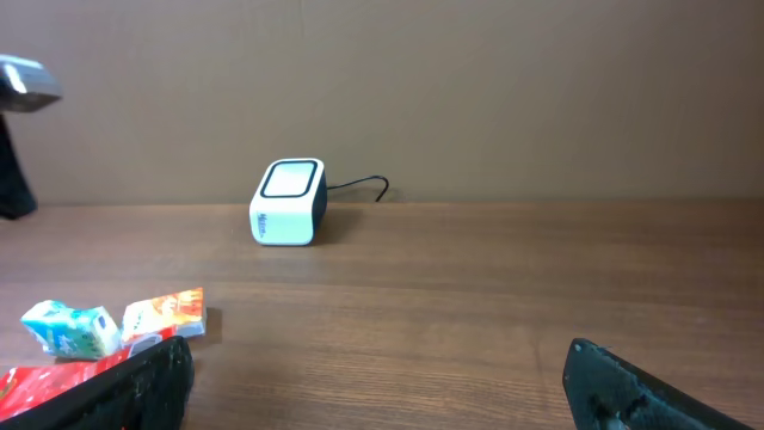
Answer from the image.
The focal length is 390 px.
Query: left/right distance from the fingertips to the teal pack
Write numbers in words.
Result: left by twenty-six centimetres
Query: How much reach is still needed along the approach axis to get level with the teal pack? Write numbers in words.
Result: nineteen centimetres
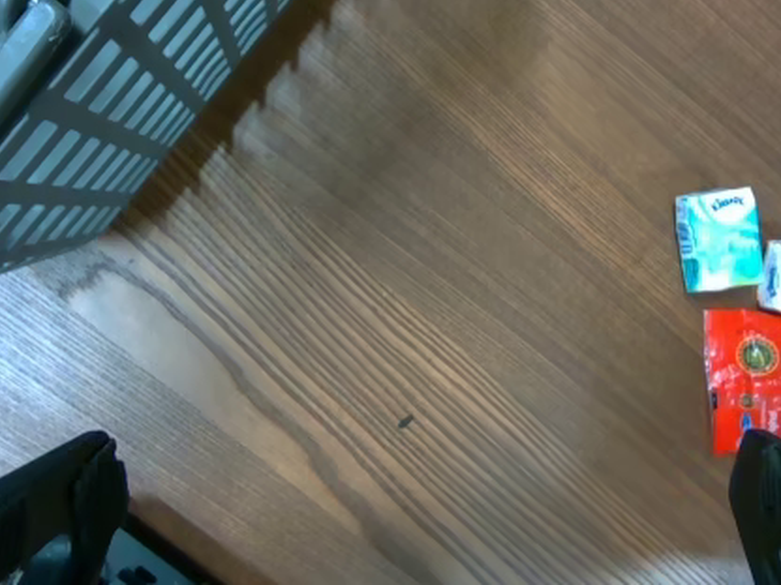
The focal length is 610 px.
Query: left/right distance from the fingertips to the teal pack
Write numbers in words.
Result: right by twenty-one centimetres
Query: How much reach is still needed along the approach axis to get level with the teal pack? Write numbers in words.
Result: thirty-three centimetres
